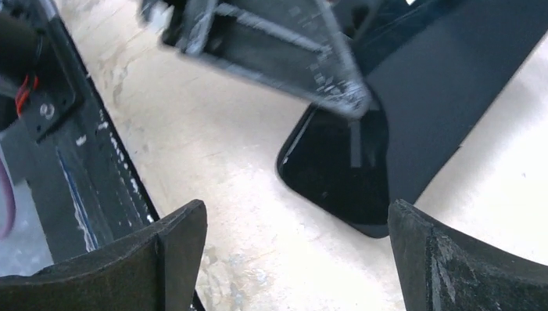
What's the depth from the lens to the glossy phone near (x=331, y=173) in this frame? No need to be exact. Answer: 17 centimetres
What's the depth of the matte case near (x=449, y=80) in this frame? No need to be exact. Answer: 16 centimetres
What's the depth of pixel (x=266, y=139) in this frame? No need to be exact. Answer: 26 centimetres
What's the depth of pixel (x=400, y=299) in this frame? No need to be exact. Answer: 19 centimetres
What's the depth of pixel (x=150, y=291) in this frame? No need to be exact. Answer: 9 centimetres
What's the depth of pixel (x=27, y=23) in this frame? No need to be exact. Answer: 40 centimetres
